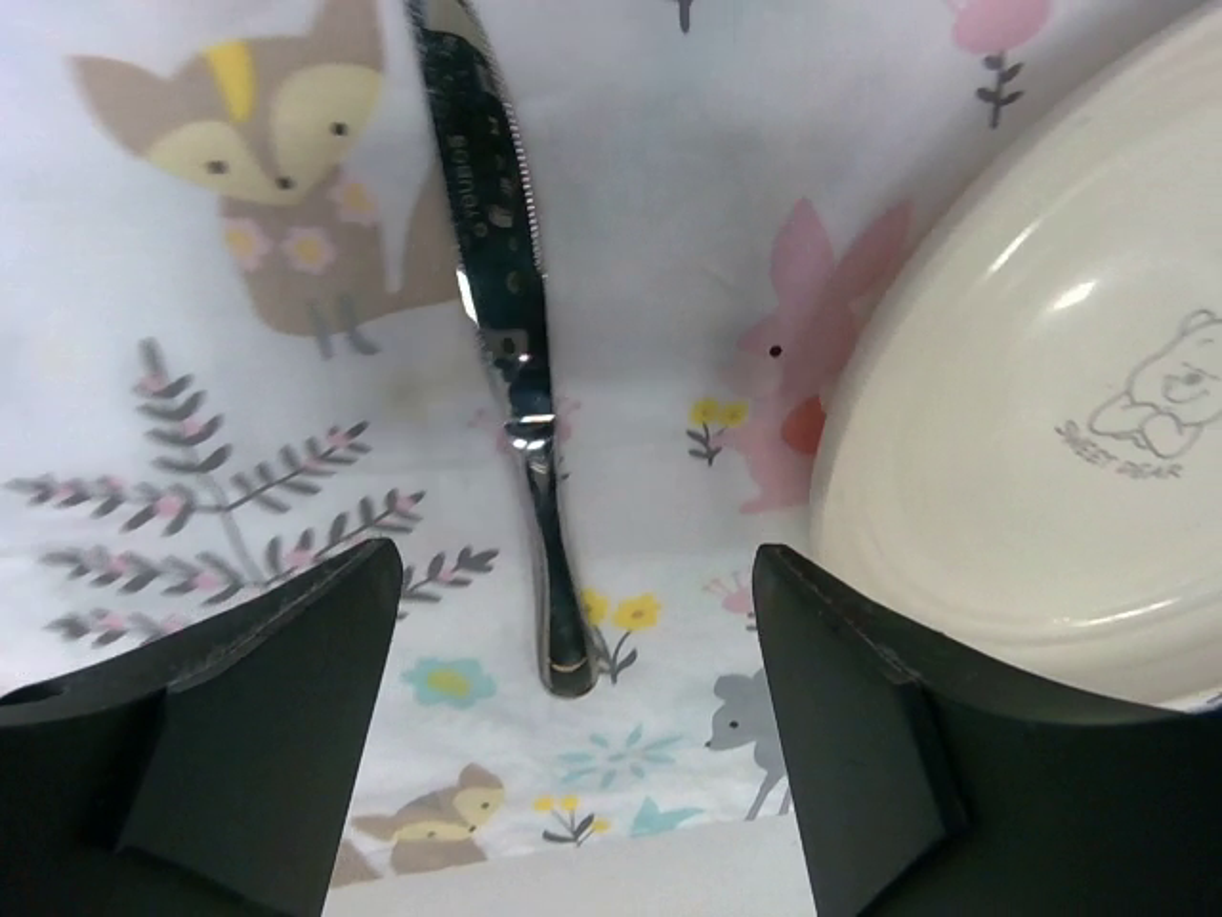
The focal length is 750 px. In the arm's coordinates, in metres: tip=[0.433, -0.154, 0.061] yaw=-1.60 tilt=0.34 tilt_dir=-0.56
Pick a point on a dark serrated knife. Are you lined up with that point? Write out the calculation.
Dark serrated knife: at (485, 172)
Spot straight below the gripper: (556, 469)
Gap right in the image ≈ -0.011 m
Gap up in the image ≈ 0.068 m
Image right, in the arm's axes = (cos(yaw), sin(yaw)) = (cos(-1.60), sin(-1.60)) = (-0.029, -1.000)
Image up, in the arm's axes = (-sin(yaw), cos(yaw)) = (1.000, -0.029)
Move = gap right * image right + gap up * image up = -0.011 * (-0.029, -1.000) + 0.068 * (1.000, -0.029) = (0.068, 0.009) m
Target = tip + move = (0.433, -0.154) + (0.068, 0.009) = (0.501, -0.145) m
Distance to move = sqrt(0.068^2 + 0.009^2) = 0.069 m
Lined up (within 0.02 m)? 0.069 >= 0.02, so no
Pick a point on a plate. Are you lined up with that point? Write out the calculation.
Plate: at (1020, 463)
Spot straight below the gripper: (556, 469)
Gap right in the image ≈ 0.115 m
Gap up in the image ≈ -0.005 m
Image right, in the arm's axes = (cos(yaw), sin(yaw)) = (cos(-1.60), sin(-1.60)) = (-0.029, -1.000)
Image up, in the arm's axes = (-sin(yaw), cos(yaw)) = (1.000, -0.029)
Move = gap right * image right + gap up * image up = 0.115 * (-0.029, -1.000) + (-0.005) * (1.000, -0.029) = (-0.008, -0.115) m
Target = tip + move = (0.433, -0.154) + (-0.008, -0.115) = (0.425, -0.269) m
Distance to move = sqrt((-0.008)^2 + (-0.115)^2) = 0.115 m
Lined up (within 0.02 m)? 0.115 >= 0.02, so no
